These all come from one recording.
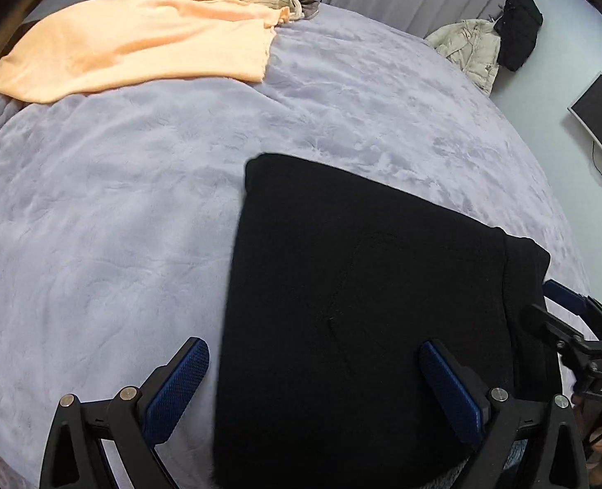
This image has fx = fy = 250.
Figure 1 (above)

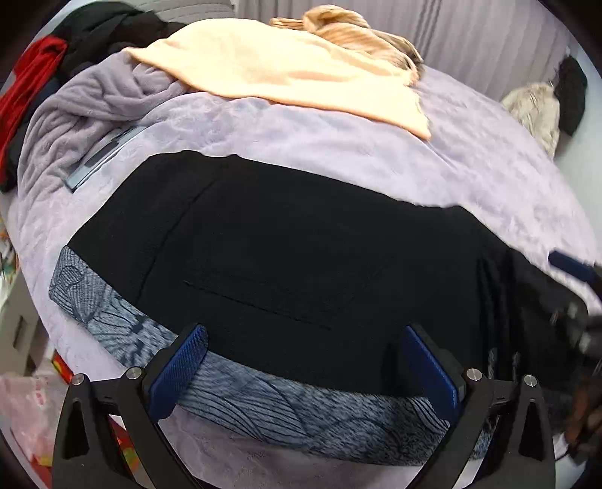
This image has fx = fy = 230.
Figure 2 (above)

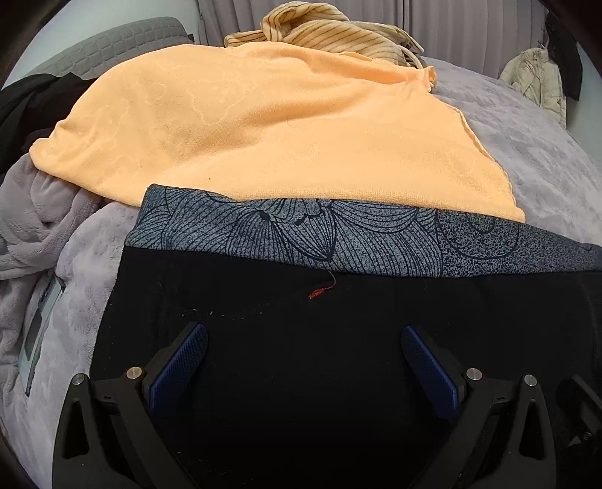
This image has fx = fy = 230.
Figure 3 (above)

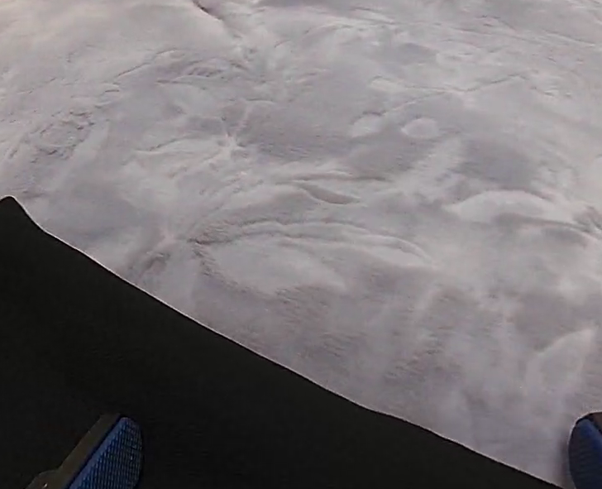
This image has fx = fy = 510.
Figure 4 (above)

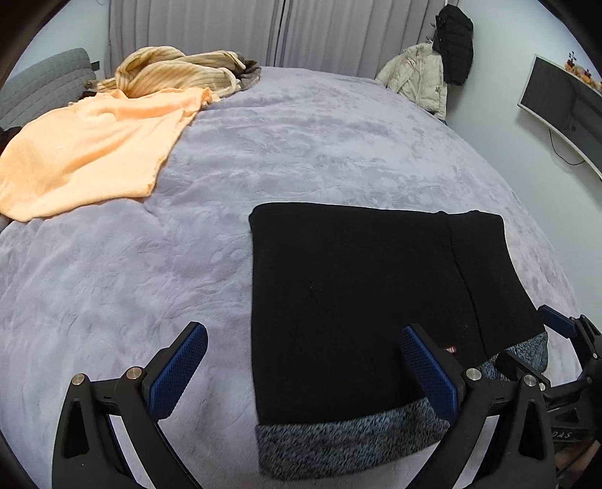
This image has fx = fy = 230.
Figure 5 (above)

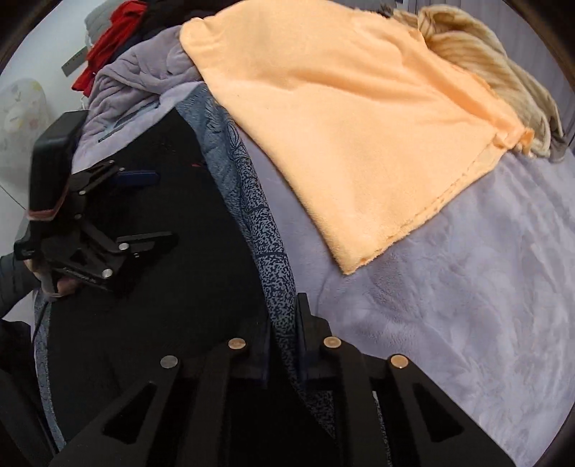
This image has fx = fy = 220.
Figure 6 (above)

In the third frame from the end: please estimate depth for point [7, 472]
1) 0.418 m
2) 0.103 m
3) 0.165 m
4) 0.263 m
2
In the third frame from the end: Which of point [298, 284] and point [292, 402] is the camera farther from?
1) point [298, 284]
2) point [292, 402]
1
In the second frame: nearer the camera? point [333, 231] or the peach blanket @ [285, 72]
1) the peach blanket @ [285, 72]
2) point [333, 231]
2
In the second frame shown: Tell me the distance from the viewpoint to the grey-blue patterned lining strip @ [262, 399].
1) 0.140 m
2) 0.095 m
2
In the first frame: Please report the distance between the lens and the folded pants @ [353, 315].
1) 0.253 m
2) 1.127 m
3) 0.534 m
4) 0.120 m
4
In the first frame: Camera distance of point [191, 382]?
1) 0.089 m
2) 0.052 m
1
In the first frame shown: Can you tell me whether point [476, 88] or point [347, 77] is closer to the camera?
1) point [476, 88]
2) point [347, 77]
2
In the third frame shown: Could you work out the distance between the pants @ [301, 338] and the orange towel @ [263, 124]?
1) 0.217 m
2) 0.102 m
1
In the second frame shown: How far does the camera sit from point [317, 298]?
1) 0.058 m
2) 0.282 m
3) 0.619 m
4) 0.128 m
4
